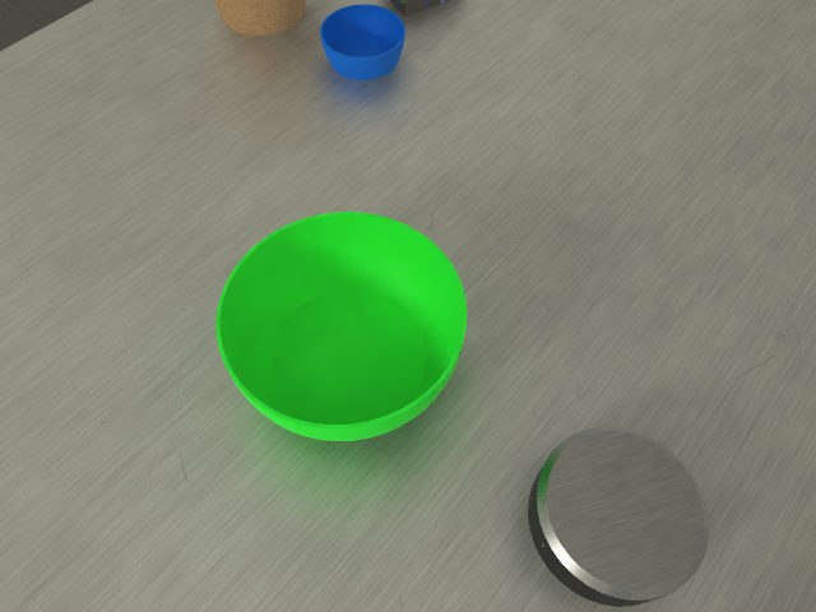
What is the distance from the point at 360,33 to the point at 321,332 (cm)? 29.5
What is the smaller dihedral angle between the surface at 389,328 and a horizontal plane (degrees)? 0
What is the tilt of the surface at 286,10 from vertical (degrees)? 8
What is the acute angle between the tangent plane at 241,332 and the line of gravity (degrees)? 19
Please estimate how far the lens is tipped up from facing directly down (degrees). 31
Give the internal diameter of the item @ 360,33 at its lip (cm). 6.5
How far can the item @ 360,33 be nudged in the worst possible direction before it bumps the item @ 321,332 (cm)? 18.2
